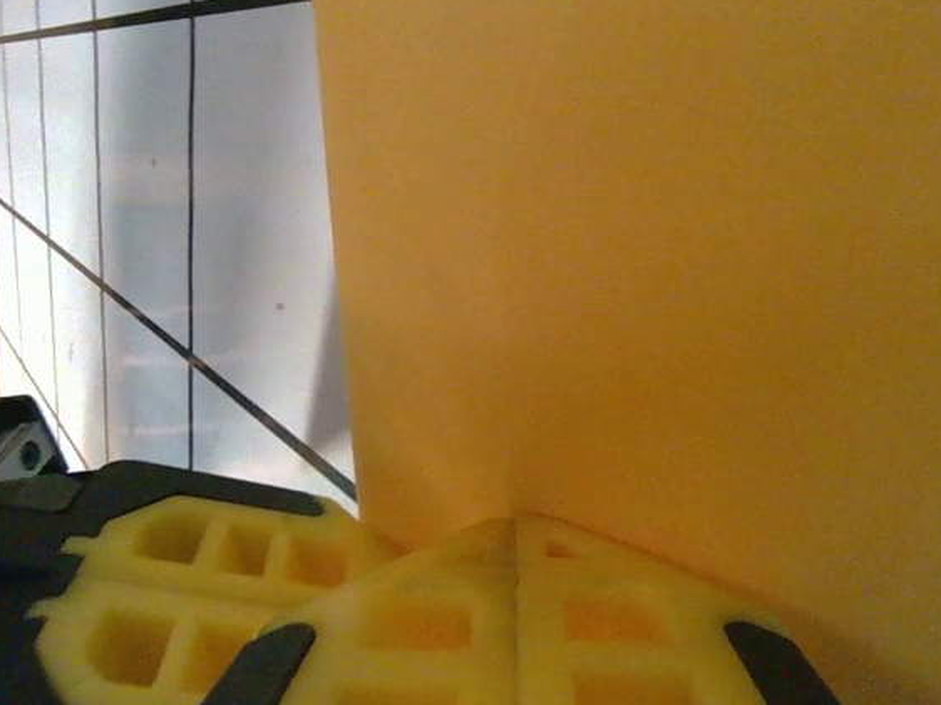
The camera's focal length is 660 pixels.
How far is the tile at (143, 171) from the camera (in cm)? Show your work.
Physical span ≈ 9.4 cm
Edges: (143, 27), (143, 310)
Span in pixels = 310 − 27 = 283 px
Distance = focal length × physical span / span in pixels = 660 × 9.4 / 283 = 21.9 cm
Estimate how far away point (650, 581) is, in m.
0.070
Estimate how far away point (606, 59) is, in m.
0.071
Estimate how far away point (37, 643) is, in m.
0.086
